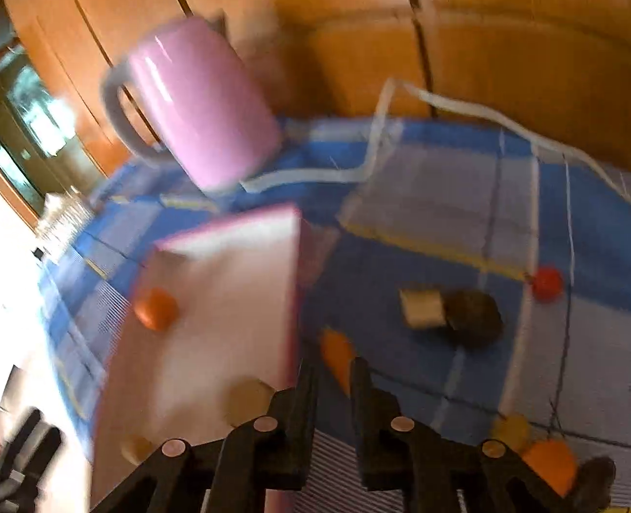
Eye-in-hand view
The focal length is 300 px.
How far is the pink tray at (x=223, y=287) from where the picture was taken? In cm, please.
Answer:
26.8
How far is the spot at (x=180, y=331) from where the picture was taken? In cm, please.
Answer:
25.2
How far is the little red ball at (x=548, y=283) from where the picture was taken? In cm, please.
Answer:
16.4
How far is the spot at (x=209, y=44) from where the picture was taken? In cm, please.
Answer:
26.7
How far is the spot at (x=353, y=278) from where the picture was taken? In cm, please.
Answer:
23.4
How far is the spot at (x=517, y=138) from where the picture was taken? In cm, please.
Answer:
27.0
